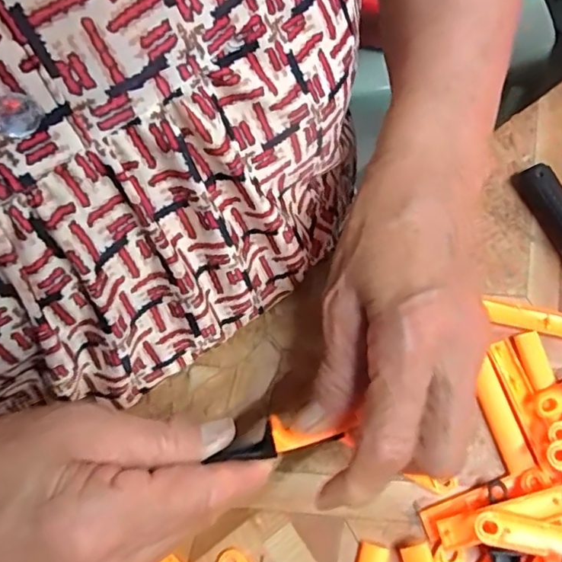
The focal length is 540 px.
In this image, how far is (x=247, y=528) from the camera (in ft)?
0.92

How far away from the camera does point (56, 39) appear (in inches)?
6.52

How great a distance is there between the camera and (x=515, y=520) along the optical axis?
24.8cm

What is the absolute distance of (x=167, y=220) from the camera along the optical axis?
227mm

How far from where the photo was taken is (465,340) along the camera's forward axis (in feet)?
0.66

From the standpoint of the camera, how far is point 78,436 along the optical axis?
20.5cm

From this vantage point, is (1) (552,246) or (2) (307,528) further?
(1) (552,246)

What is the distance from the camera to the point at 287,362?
1.010ft

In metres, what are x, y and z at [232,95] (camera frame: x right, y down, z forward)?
(-0.017, -0.071, 0.207)

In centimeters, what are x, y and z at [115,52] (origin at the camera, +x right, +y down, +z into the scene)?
(-5.0, -7.2, 17.6)

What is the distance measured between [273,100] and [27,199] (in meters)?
0.10

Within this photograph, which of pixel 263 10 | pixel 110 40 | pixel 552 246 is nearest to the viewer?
pixel 110 40

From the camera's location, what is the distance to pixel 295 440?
0.23 m

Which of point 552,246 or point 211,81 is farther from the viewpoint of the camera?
point 552,246

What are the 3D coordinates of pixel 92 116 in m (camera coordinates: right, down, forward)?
(-0.059, -0.053, 0.182)

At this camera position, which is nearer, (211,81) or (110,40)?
(110,40)

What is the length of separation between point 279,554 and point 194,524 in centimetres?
9.2

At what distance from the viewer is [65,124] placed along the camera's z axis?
0.18 meters

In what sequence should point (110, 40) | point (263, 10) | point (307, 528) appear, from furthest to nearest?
point (307, 528), point (263, 10), point (110, 40)

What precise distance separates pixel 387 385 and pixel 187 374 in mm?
145

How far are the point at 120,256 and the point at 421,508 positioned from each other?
0.19 metres

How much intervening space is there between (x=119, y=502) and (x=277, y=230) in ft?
0.43

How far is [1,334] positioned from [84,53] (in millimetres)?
106
